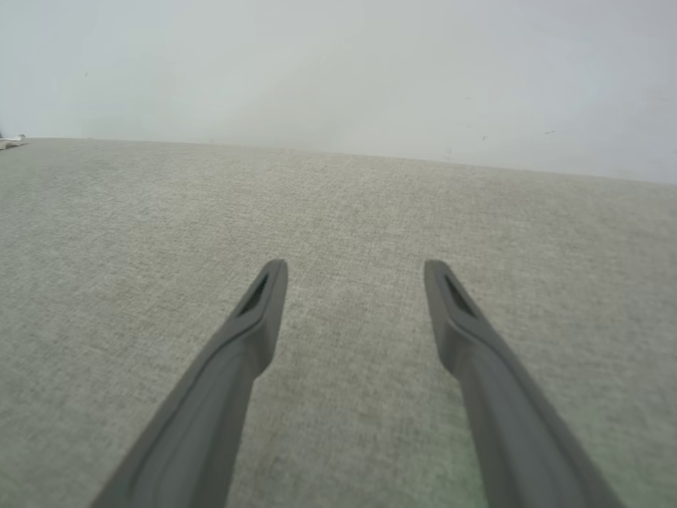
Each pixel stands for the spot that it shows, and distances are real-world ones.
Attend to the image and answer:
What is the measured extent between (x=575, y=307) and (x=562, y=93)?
33.4cm

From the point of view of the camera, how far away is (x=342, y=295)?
0.135 meters

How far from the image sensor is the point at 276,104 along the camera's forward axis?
468 mm

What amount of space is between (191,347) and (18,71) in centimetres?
78.8

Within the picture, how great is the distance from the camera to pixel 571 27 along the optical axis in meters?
0.318

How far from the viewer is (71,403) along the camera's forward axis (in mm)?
105

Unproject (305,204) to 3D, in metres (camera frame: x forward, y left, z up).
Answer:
(0.200, 0.019, 0.029)

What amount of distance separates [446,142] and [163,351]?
1.305 feet

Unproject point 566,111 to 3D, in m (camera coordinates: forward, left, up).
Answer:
(0.359, -0.249, 0.155)

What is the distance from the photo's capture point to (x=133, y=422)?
99mm

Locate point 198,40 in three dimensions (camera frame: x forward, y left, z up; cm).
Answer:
(45.4, 18.6, 28.4)

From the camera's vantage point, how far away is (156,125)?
0.558 metres

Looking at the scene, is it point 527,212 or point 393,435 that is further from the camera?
point 527,212

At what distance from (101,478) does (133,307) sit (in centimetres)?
6.5

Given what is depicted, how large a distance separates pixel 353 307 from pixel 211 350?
6.2cm

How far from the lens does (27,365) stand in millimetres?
118

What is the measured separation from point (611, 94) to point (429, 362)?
396 millimetres

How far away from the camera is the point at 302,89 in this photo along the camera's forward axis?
44.3 centimetres

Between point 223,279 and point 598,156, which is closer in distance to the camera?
point 223,279

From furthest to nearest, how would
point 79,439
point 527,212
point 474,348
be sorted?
point 527,212 > point 79,439 > point 474,348

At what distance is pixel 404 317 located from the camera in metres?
0.124

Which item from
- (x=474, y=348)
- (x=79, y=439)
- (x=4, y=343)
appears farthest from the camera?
(x=4, y=343)

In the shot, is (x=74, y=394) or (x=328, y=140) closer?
(x=74, y=394)
